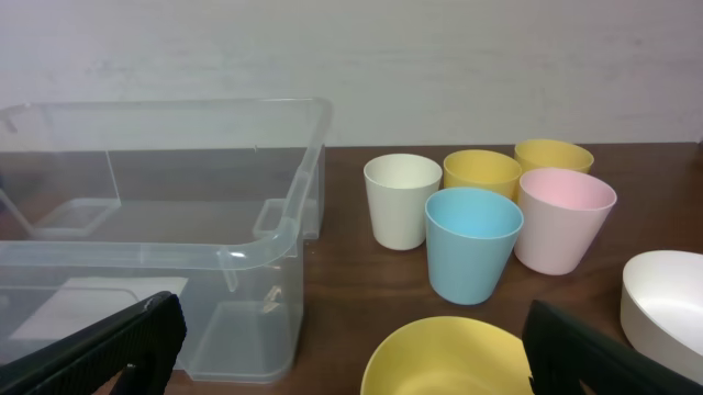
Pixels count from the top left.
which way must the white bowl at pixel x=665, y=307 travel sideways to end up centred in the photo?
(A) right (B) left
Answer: (B)
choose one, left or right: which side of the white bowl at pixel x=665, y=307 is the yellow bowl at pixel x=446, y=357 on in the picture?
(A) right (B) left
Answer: (B)
